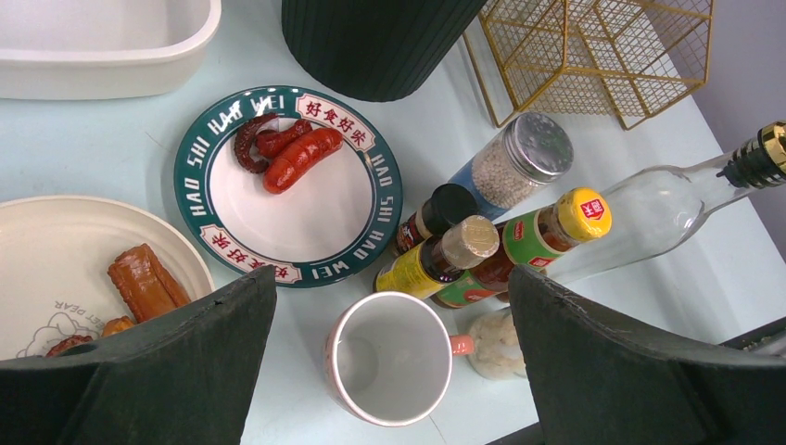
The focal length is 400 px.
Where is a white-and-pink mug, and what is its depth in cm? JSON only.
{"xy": [391, 348], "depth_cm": 31.5}
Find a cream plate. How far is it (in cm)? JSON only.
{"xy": [67, 234], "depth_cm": 28.8}
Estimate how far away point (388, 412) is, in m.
0.253
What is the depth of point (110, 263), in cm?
29.4
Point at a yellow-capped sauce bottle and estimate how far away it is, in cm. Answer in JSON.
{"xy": [432, 264], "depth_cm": 27.7}
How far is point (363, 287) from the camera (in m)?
0.367
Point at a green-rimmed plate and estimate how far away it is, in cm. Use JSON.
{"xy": [318, 229], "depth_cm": 36.5}
